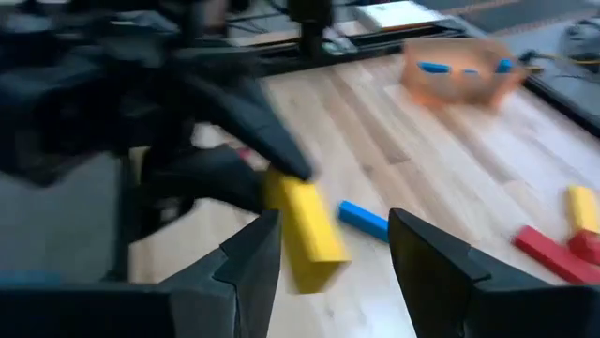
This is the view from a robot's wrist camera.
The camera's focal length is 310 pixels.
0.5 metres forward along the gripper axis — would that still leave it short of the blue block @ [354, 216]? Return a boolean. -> false
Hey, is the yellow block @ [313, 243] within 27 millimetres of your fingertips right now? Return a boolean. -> true
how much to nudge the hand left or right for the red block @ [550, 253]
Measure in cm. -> 27.7 centimetres right
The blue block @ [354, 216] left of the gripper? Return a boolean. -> false
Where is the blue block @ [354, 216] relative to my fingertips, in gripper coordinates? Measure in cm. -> 5.1 centimetres right, 12.7 centimetres down and 23.5 centimetres forward
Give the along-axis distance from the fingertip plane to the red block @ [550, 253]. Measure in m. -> around 0.202 metres
